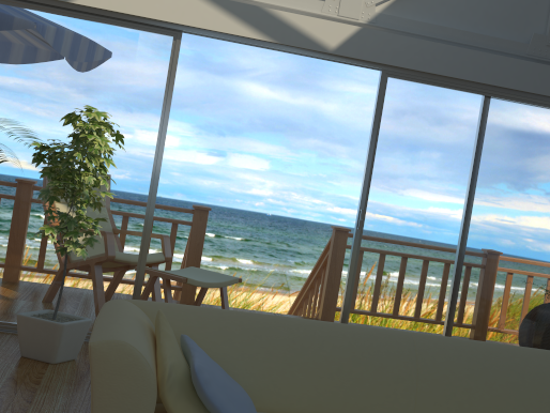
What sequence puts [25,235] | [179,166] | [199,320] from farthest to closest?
[179,166] → [25,235] → [199,320]

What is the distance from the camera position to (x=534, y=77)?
614cm

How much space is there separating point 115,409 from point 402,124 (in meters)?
3.67

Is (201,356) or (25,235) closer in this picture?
(201,356)

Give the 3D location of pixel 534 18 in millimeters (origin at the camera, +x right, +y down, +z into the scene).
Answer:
(1735, -1260, 6219)

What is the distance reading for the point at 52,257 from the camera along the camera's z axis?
19.5ft

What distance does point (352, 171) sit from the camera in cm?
1268

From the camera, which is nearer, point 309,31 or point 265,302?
point 309,31

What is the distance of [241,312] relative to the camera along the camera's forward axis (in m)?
3.73

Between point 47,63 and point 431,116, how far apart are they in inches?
94.8

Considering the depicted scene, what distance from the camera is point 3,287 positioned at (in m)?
5.93

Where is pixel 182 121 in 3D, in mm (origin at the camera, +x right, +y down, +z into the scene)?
(-1183, -1100, 12466)

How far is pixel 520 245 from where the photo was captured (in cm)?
627

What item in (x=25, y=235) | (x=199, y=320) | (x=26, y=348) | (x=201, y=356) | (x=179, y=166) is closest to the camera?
(x=201, y=356)

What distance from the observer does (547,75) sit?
6147mm

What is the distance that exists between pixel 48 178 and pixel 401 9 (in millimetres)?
2464

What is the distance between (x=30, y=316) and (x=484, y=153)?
9.84ft

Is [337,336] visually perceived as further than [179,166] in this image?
No

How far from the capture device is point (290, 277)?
12744mm

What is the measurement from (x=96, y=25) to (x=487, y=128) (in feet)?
8.41

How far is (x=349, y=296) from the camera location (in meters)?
6.12

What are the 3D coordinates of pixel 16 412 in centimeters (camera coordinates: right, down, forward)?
(-111, 89, 426)

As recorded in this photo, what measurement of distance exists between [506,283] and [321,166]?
657cm
